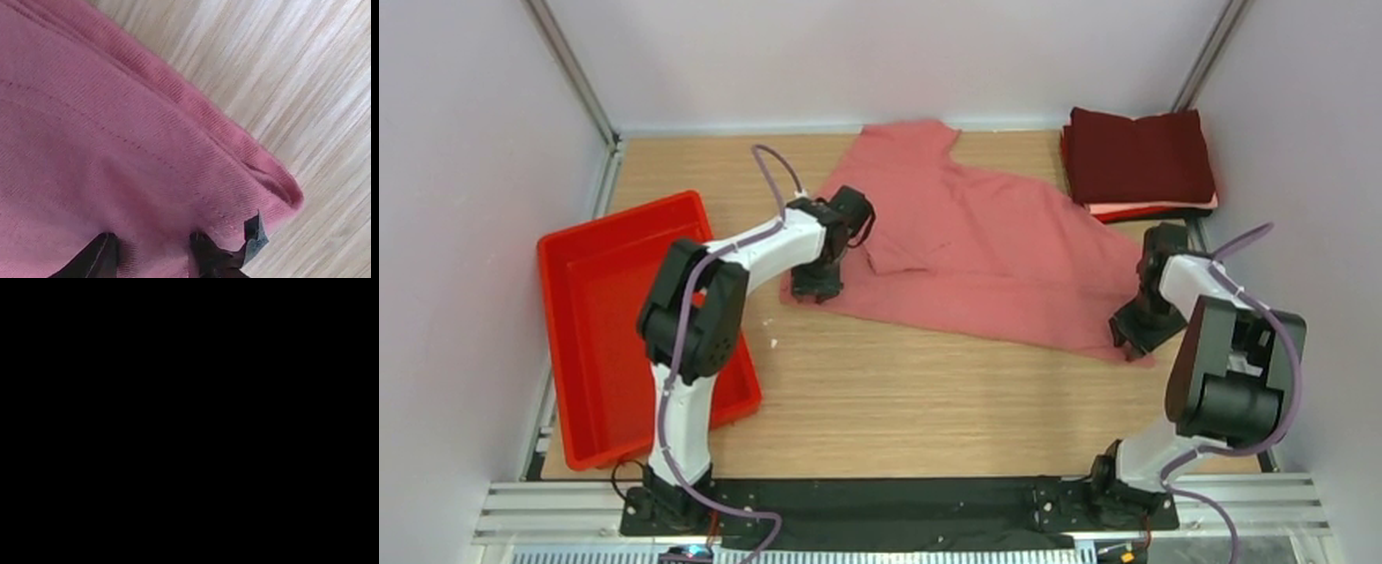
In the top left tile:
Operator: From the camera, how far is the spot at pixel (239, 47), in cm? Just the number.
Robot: 12.2
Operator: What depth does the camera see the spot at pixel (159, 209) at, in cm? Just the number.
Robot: 14.1
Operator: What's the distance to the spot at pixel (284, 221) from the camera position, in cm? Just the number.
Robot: 15.0
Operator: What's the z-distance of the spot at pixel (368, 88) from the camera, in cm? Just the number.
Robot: 13.1
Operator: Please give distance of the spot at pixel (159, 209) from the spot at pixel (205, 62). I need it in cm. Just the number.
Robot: 4.8
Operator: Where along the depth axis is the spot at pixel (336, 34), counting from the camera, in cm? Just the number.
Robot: 12.3
